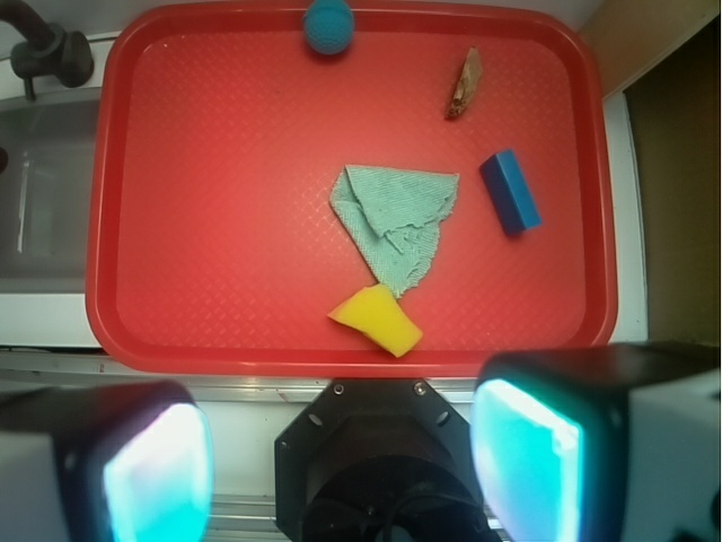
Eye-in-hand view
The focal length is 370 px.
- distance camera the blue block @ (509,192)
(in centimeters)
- ~28.7 cm
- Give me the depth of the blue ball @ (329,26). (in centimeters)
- ~29.1 cm
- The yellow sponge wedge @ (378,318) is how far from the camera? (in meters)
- ~0.282 m
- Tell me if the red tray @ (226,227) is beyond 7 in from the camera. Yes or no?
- yes
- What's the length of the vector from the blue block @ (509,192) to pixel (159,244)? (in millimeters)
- ~286 mm
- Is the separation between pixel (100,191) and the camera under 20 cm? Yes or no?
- no
